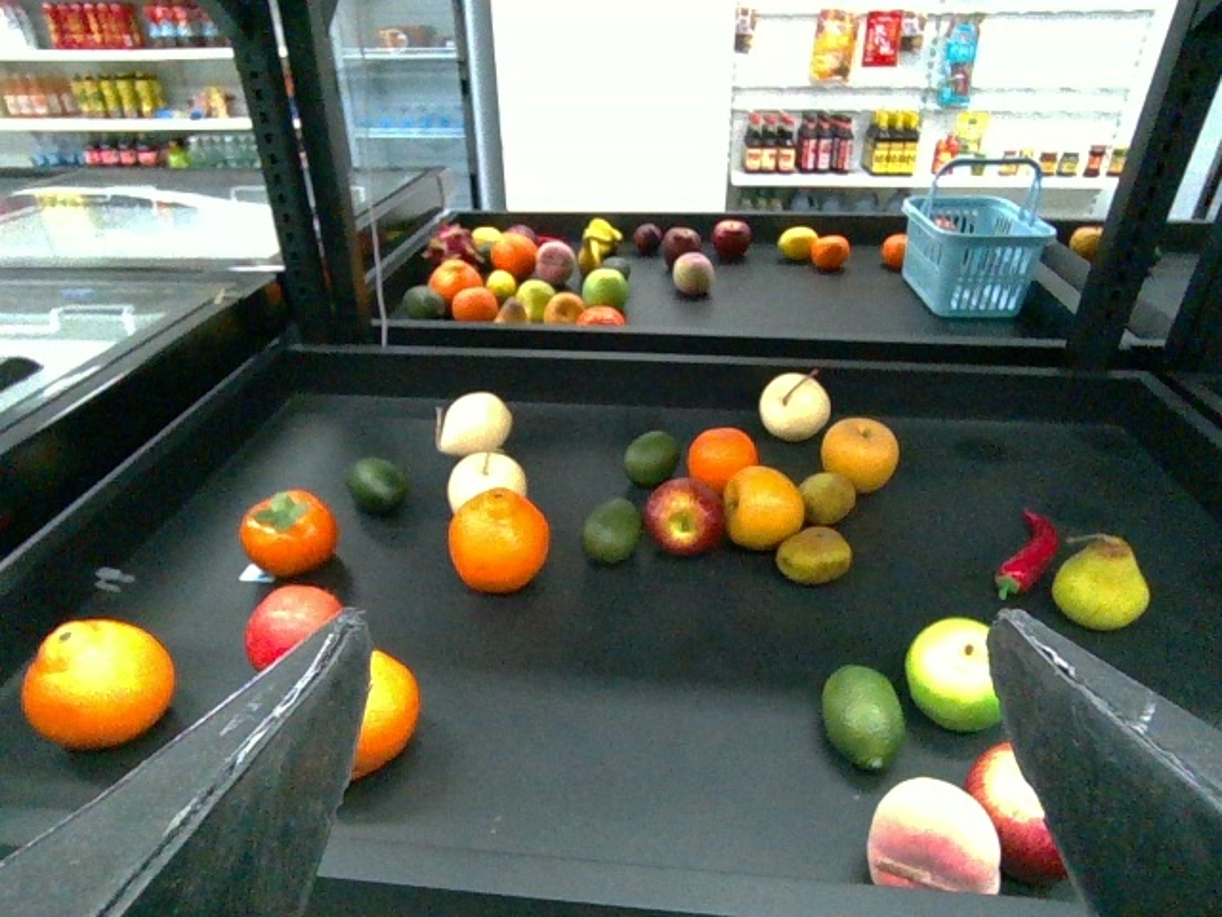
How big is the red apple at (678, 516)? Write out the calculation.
Real size ≈ 8.2 cm
Opposite edges: (644, 516), (724, 516)
Size in pixels = 724 - 644 = 80 px
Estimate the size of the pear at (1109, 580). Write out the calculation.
Real size ≈ 7.7 cm
Opposite edges: (1072, 619), (1134, 556)
Size in pixels = sqrt((1134 - 1072)^2 + (619 - 556)^2) = 88 px
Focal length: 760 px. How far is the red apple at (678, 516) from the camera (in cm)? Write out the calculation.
Depth = focal length * real size / size in pixels = 760 * 8.2 / 80 = 77.9 cm
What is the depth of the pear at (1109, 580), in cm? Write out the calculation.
Depth = focal length * real size / size in pixels = 760 * 7.7 / 88 = 66.5 cm
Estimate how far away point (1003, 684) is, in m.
0.10
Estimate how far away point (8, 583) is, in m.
0.65
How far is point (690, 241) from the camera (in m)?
1.79
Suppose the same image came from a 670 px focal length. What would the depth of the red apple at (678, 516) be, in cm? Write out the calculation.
Depth = focal length * real size / size in pixels = 670 * 8.2 / 80 = 68.7 cm
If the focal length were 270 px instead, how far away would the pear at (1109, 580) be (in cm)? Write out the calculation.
Depth = focal length * real size / size in pixels = 270 * 7.7 / 88 = 23.6 cm
